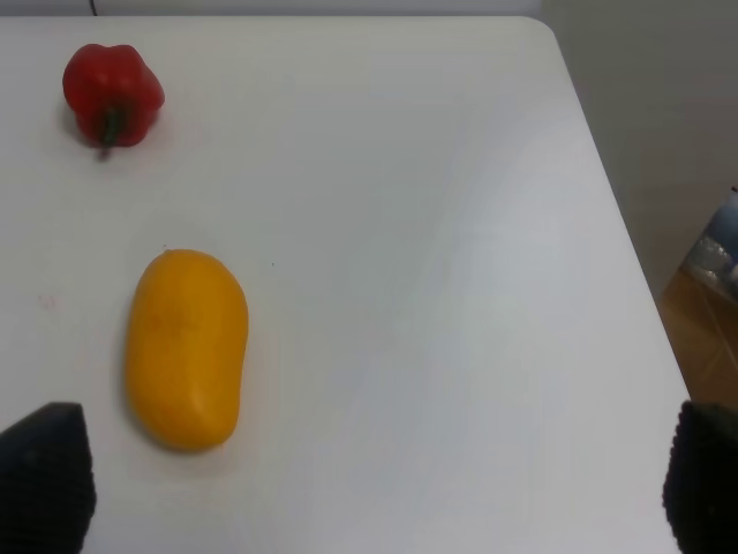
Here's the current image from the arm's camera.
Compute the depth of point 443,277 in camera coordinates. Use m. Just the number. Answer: 0.464
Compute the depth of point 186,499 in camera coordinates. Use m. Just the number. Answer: 0.368
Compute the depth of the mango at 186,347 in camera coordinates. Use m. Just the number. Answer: 0.365
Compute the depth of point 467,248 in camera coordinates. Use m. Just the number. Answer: 0.480
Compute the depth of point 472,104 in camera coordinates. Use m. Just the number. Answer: 0.575
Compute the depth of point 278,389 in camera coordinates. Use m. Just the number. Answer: 0.410
